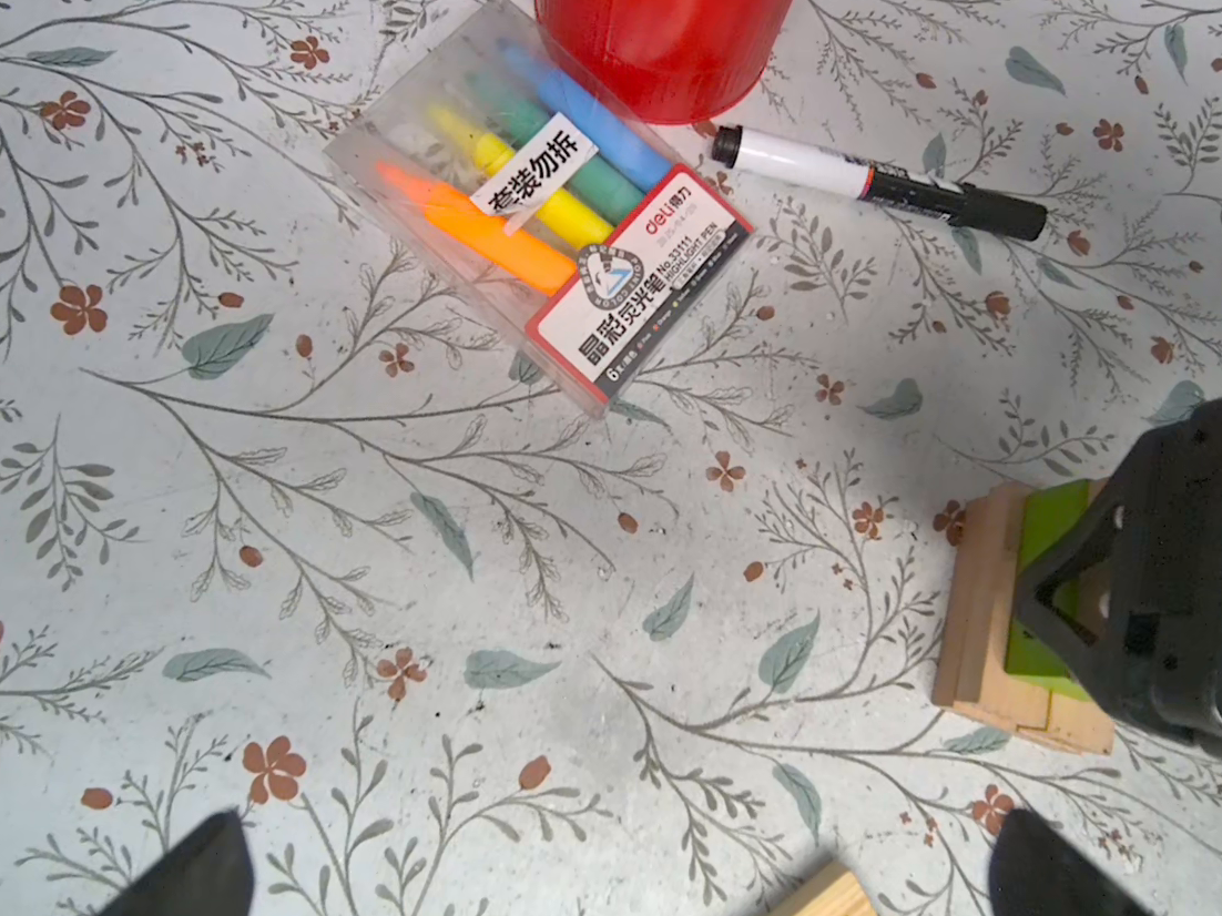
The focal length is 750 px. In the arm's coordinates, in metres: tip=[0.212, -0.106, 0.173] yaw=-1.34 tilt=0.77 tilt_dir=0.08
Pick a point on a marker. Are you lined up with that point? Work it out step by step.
Marker: at (878, 185)
Where the gripper would land, going straight down: (538, 742)
Gap right in the picture ≈ 0.134 m
Gap up in the picture ≈ 0.201 m
Picture right, in the arm's axes = (cos(yaw), sin(yaw)) = (cos(-1.34), sin(-1.34)) = (0.229, -0.973)
Picture up, in the arm's axes = (-sin(yaw), cos(yaw)) = (0.973, 0.229)
Move = gap right × picture right + gap up × picture up = 0.134 × (0.229, -0.973) + 0.201 × (0.973, 0.229) = (0.226, -0.084) m
New position = tip + move = (0.212, -0.106) + (0.226, -0.084) = (0.438, -0.190) m
Length of the move = √(0.226² + (-0.084)²) = 0.241 m
Lined up (within 0.02 m)? 0.241 ≥ 0.02, so no
